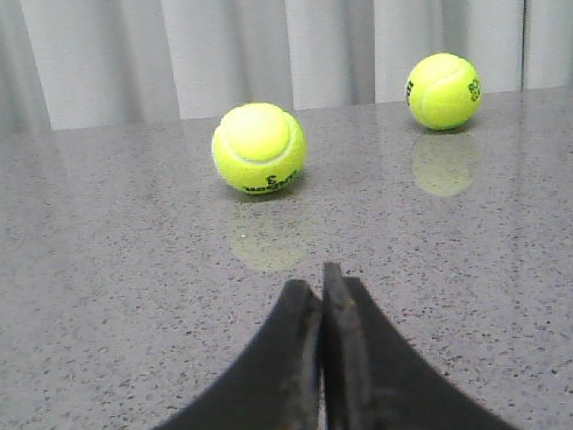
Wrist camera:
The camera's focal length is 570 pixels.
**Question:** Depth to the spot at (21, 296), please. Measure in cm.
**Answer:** 35 centimetres.

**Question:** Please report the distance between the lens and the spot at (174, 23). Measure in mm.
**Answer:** 635 millimetres.

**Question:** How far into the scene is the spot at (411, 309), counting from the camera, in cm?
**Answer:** 27 centimetres.

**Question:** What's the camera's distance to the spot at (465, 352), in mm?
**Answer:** 241 millimetres.

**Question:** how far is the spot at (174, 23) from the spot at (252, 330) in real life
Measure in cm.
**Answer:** 46 centimetres.

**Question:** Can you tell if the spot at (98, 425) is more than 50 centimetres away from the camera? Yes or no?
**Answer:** No.

